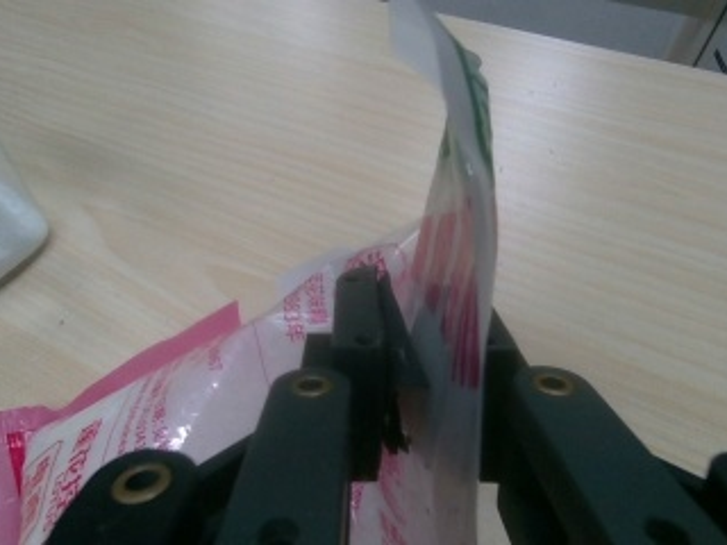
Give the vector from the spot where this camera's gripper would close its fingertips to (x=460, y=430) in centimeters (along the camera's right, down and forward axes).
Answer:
(0.7, 1.7, -3.9)

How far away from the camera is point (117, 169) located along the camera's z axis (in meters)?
0.282

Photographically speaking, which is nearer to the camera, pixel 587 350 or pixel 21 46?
pixel 587 350

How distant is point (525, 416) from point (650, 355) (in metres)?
0.175

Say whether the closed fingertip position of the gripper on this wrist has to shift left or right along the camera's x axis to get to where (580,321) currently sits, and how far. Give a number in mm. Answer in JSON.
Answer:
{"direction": "right", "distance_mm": 89}

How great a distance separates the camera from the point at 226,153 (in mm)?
295

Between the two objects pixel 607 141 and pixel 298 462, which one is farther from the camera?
pixel 607 141

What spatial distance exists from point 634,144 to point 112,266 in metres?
0.313

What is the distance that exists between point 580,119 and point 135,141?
0.948 feet

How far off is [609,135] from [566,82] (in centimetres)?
6.8

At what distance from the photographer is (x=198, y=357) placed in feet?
0.461

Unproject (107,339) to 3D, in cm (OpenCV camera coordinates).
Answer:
(-10.7, 2.8, 20.5)

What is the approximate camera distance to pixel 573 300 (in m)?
0.227

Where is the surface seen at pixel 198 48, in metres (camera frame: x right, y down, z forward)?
(-0.130, -0.177, 0.387)

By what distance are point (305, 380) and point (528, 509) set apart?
35 mm

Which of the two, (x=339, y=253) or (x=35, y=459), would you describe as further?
(x=339, y=253)

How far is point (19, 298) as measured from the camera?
0.711ft

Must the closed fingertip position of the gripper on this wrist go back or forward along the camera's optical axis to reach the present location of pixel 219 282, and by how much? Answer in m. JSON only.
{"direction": "forward", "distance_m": 0.115}

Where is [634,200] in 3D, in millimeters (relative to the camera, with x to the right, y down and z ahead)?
(151, -40, 277)

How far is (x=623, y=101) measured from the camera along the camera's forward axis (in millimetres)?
351

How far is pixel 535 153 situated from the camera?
0.305 metres

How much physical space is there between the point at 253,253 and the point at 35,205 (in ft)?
0.342

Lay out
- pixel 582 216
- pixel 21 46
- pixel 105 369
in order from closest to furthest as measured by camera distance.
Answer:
pixel 105 369 → pixel 582 216 → pixel 21 46

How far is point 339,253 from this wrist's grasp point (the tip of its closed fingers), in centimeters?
12.2

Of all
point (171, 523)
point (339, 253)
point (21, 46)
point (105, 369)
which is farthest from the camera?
point (21, 46)

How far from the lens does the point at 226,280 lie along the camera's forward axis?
228 millimetres

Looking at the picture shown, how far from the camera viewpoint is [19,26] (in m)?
0.404
